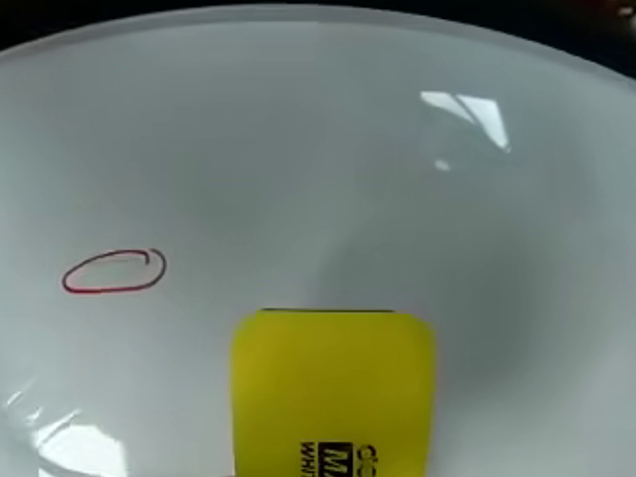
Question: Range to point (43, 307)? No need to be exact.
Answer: Roughly 0.16 meters.

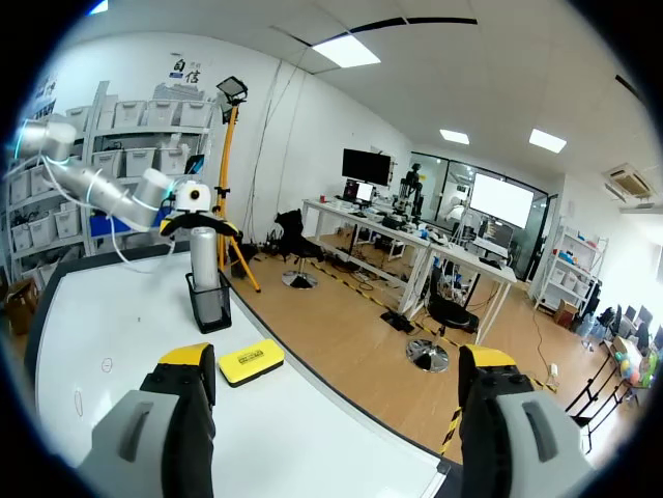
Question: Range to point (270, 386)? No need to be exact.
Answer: Roughly 0.29 meters.

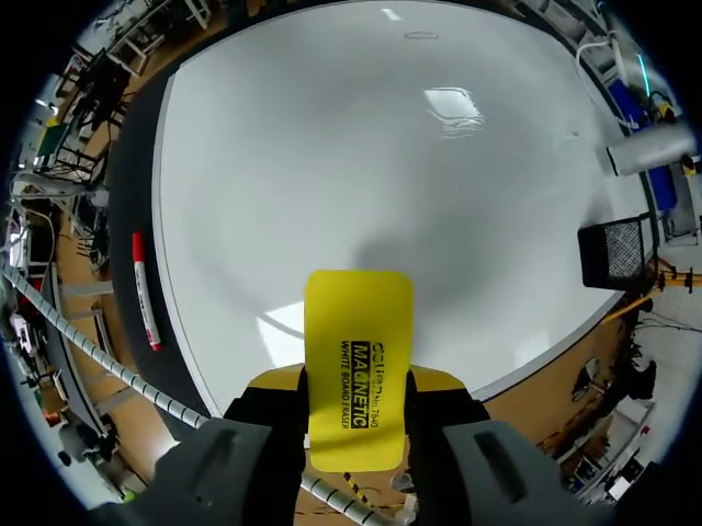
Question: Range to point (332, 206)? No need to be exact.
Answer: Roughly 0.18 meters.

